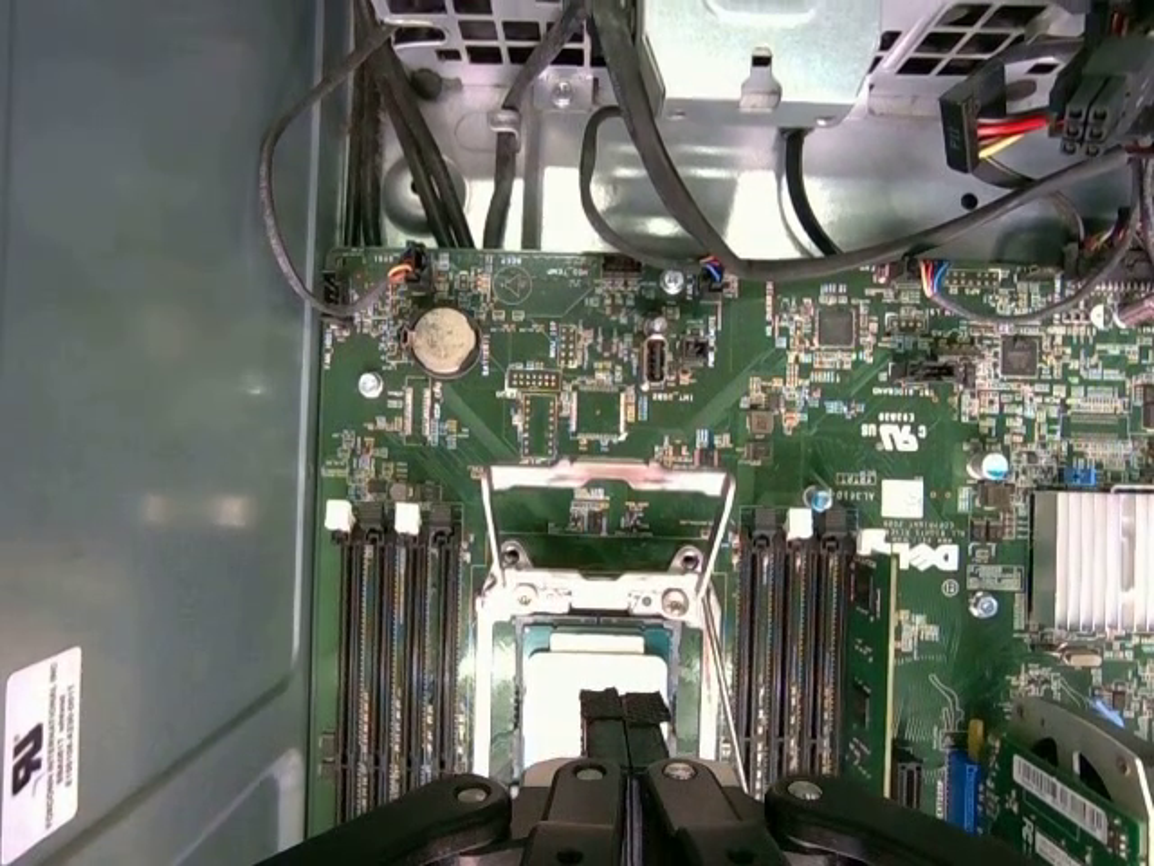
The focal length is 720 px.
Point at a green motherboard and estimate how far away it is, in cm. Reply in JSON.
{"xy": [879, 442], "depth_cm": 22.3}
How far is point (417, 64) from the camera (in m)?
0.233
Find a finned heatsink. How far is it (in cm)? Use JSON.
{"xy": [1091, 536], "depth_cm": 20.9}
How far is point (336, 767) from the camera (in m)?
0.223
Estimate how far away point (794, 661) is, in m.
0.220
